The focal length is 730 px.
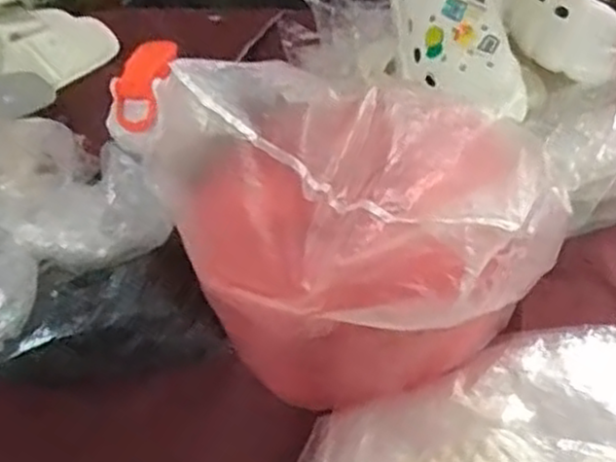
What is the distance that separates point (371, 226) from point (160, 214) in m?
0.190

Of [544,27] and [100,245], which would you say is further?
[544,27]

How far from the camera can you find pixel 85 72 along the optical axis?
3.565 ft

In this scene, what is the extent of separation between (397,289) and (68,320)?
290 millimetres

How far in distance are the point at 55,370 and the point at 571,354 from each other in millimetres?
423

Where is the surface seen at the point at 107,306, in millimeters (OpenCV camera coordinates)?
(-163, 65, 632)

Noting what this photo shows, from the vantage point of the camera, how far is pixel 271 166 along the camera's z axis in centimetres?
56.8

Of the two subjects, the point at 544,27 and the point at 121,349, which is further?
the point at 544,27

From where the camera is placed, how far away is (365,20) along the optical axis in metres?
0.933

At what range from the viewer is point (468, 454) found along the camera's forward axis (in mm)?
497

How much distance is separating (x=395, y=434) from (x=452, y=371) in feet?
0.268

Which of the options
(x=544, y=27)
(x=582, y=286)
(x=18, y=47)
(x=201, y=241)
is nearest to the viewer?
(x=201, y=241)

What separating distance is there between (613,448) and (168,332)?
381 mm

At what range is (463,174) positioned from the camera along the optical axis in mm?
541

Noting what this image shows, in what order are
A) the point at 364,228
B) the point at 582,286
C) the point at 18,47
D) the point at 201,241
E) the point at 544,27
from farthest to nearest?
the point at 18,47 > the point at 544,27 > the point at 582,286 > the point at 201,241 > the point at 364,228

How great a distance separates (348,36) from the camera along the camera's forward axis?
92.0 centimetres

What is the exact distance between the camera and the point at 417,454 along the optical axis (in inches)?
19.83

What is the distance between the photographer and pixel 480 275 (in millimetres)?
474

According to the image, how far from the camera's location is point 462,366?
1.906 ft

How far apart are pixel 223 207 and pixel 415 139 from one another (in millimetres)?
159

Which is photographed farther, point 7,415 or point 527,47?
point 527,47

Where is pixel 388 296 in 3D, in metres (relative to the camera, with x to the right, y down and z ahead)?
(0.054, 0.044, 0.483)

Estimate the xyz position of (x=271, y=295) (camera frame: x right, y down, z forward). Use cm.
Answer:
(-2.5, 4.7, 53.1)
